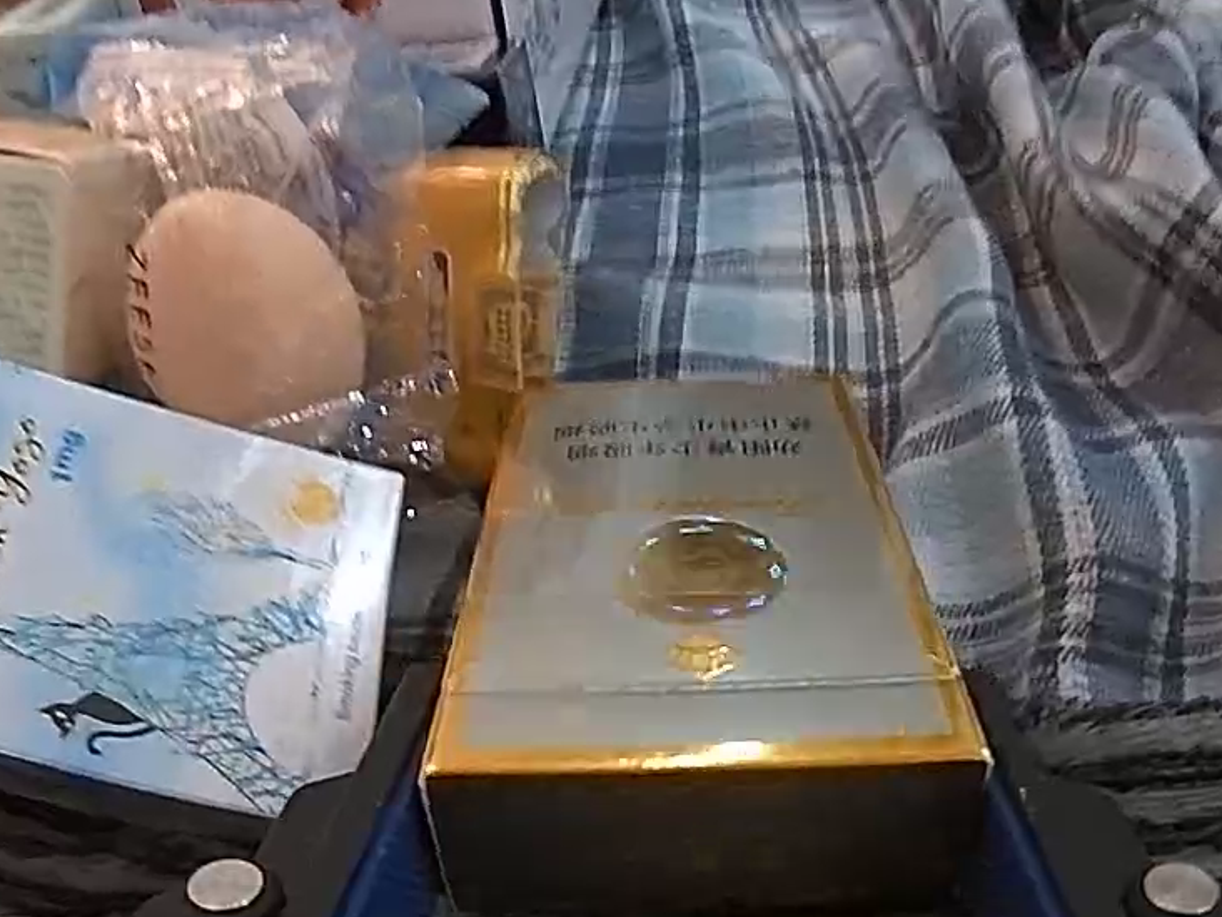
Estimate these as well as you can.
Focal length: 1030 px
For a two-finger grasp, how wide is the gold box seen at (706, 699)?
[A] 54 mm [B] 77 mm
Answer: A
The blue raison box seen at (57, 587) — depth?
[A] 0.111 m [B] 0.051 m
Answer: A
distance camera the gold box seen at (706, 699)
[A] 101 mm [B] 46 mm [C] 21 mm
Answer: A
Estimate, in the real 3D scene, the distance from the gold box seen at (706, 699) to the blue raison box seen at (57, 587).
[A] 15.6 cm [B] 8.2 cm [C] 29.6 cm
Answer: B
